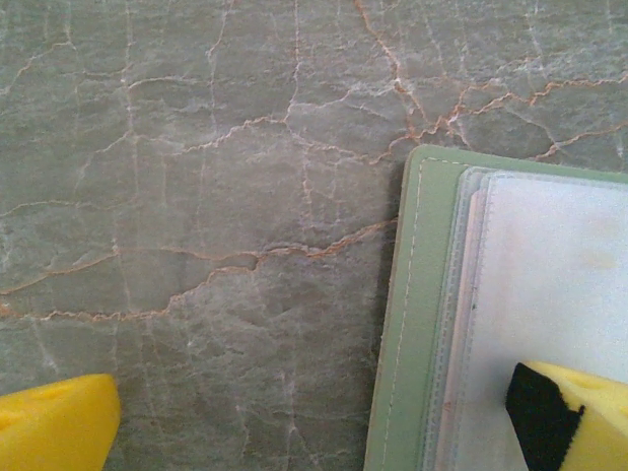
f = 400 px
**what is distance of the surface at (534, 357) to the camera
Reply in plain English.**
The surface at (534, 357) is at a depth of 0.095 m.

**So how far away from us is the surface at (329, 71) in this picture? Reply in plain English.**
Judging by eye, the surface at (329, 71) is 0.106 m from the camera.

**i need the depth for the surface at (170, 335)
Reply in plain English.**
Measured from the camera, the surface at (170, 335) is 0.102 m away.

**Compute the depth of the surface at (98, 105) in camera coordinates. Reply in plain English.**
The depth at the surface at (98, 105) is 0.104 m.

